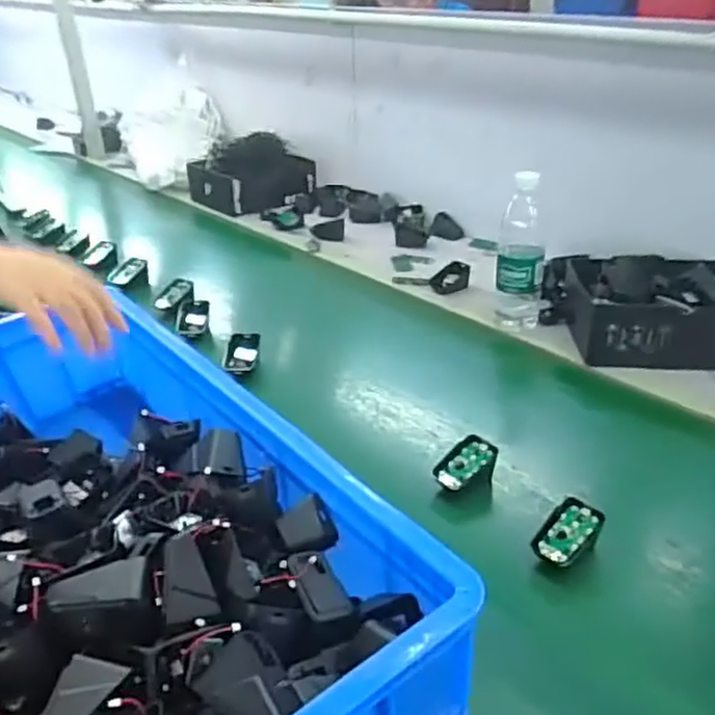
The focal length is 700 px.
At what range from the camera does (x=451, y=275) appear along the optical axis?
46.64 inches

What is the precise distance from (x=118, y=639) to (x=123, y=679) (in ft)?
0.12

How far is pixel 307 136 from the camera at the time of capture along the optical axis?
1.69 m

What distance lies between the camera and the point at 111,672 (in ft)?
1.42

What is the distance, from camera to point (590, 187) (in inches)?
52.94

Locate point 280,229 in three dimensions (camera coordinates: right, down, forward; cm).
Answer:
(-16.4, -27.3, 150.8)

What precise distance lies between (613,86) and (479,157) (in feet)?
1.08

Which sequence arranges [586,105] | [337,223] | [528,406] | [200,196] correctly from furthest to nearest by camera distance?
[200,196]
[337,223]
[586,105]
[528,406]

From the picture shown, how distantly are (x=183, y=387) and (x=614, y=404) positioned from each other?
61.0cm

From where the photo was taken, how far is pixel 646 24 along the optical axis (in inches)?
44.64

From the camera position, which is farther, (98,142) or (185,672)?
(98,142)

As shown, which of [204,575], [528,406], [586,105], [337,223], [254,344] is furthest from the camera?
[337,223]

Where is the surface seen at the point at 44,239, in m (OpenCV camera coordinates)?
(-0.640, -0.240, 1.461)

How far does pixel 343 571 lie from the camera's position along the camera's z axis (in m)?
0.55

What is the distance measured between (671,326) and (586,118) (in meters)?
0.57

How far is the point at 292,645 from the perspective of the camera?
1.533ft

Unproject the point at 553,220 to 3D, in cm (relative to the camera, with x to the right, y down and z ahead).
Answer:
(40.0, -27.9, 142.7)

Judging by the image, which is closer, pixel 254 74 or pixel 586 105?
pixel 586 105

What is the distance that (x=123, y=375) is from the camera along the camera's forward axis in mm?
915

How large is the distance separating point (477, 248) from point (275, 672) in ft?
3.54

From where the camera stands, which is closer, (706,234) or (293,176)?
(706,234)

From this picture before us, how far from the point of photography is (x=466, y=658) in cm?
46.7

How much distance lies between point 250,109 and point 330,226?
1.864ft
